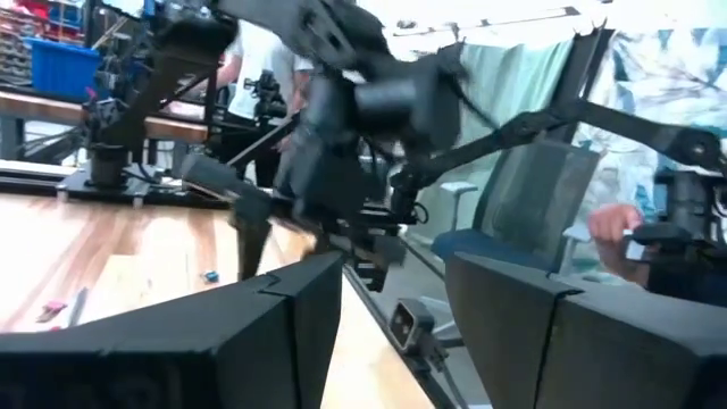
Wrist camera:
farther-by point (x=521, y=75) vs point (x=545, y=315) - 8 feet
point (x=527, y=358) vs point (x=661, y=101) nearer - point (x=527, y=358)
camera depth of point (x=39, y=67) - 5 feet
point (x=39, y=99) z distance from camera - 5 feet
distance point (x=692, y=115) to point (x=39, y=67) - 9 feet
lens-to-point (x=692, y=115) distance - 5 feet
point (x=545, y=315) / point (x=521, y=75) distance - 9 feet
